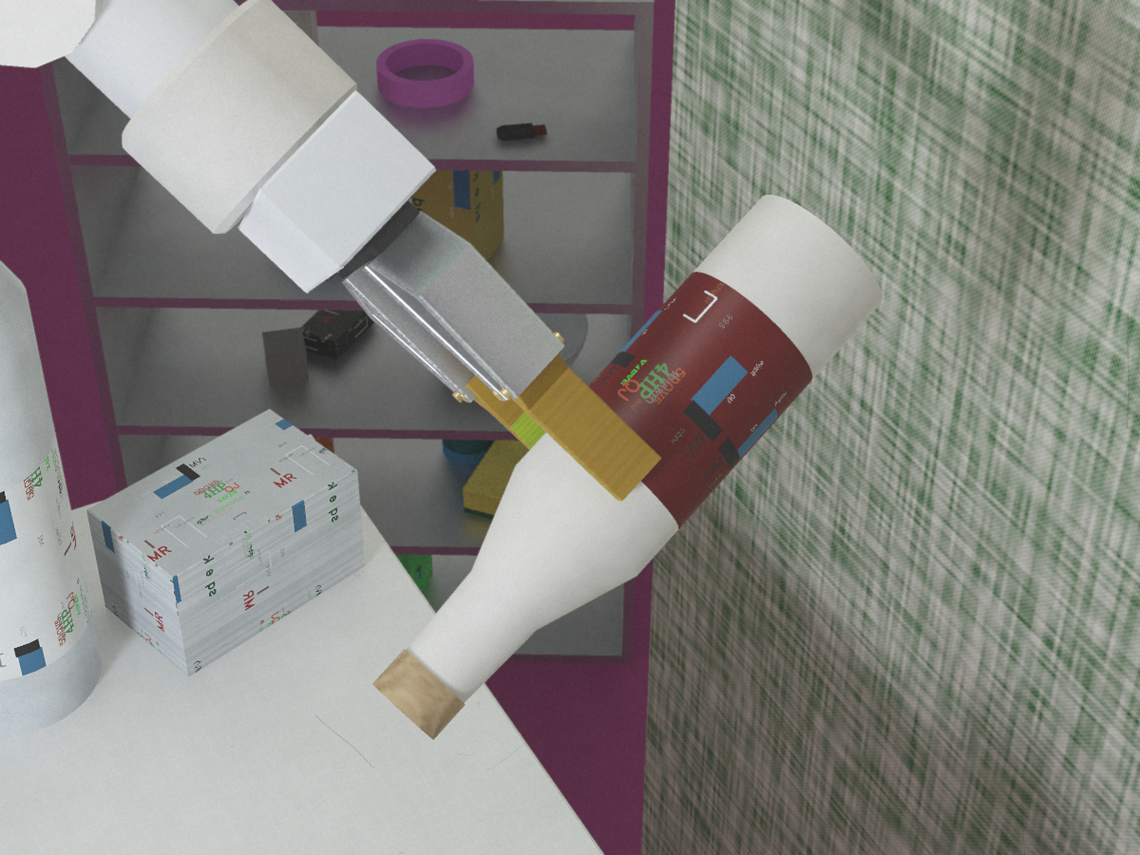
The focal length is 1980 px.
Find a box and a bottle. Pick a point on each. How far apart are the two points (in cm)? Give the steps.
Box: pixel (228, 540), depth ≈ 101.3 cm
Bottle: pixel (682, 410), depth ≈ 70.3 cm
Gap in the image plane ≈ 22.4 cm
Depth gap = 101.3 − 70.3 = 31.0 cm
Straight-line distance = √(gap in the image plane² + depth gap²) = √(22.4² + 31.0²) = 38.2 cm
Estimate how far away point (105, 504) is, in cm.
103.4
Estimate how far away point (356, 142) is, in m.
0.642
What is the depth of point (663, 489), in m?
0.703
